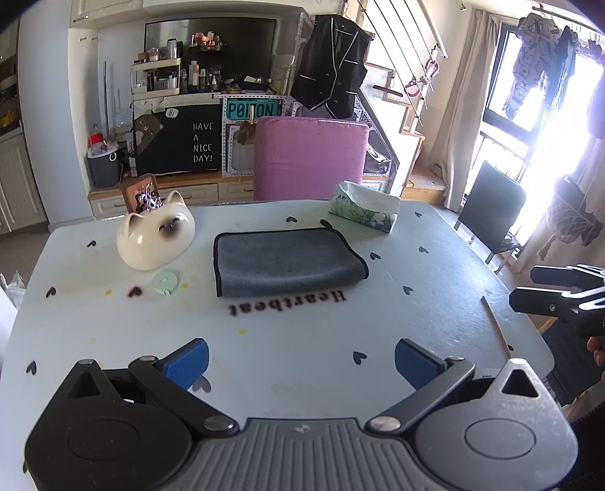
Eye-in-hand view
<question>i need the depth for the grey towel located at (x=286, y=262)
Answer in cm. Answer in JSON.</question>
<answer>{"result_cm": 56.6}</answer>
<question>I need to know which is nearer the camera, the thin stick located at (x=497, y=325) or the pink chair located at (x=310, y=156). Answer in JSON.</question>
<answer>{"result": "thin stick"}</answer>
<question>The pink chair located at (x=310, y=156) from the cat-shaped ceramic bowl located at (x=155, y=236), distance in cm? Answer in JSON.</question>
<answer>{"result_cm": 139.1}</answer>
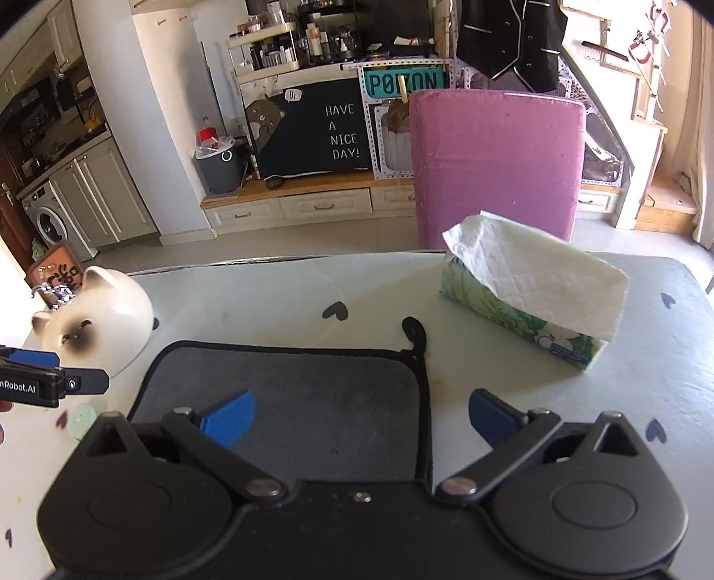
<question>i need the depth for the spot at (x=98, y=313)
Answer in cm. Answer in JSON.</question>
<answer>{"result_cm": 28.9}</answer>
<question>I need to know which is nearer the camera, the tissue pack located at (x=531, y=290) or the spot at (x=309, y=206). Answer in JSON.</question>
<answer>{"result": "tissue pack located at (x=531, y=290)"}</answer>
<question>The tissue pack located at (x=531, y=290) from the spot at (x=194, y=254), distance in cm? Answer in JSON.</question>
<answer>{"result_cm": 195.5}</answer>
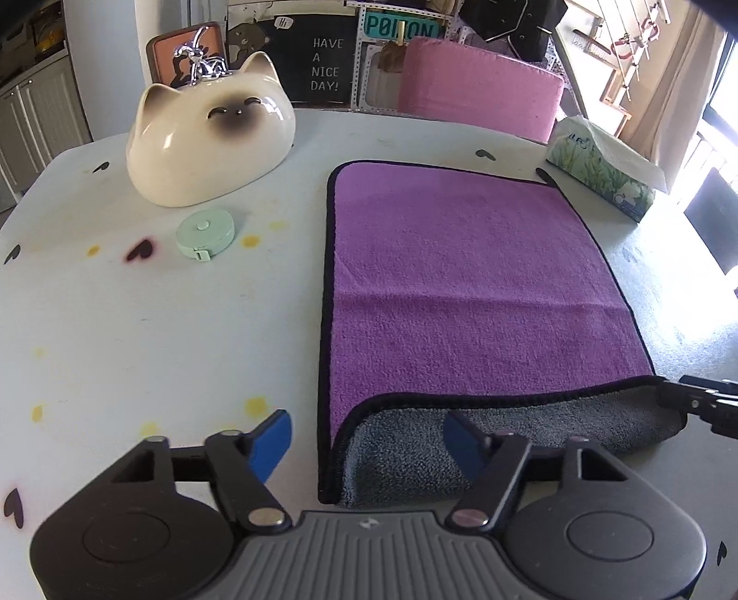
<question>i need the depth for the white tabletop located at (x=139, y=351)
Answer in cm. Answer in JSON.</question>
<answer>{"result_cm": 19.5}</answer>
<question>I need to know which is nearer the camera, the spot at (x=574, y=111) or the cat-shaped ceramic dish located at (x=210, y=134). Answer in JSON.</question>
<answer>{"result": "cat-shaped ceramic dish located at (x=210, y=134)"}</answer>
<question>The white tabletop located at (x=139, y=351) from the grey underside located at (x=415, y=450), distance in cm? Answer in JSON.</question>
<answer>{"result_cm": 18.7}</answer>
